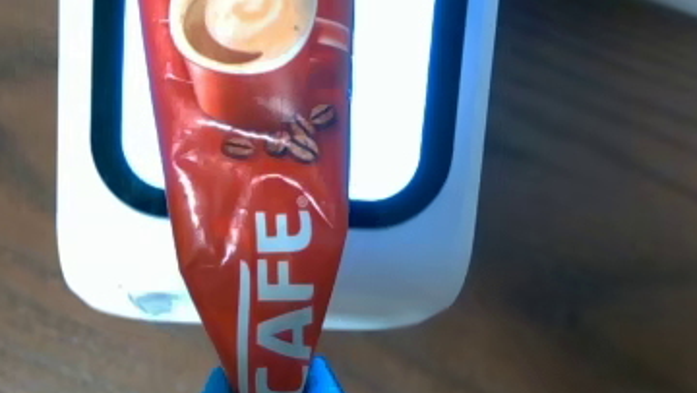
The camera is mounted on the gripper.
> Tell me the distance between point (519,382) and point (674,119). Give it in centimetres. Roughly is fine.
~10cm
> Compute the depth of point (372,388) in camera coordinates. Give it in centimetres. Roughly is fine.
~19cm
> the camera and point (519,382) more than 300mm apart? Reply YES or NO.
NO
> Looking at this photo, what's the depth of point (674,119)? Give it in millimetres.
~223mm
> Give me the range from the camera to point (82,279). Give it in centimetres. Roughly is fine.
~13cm
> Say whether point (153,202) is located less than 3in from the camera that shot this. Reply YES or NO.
NO
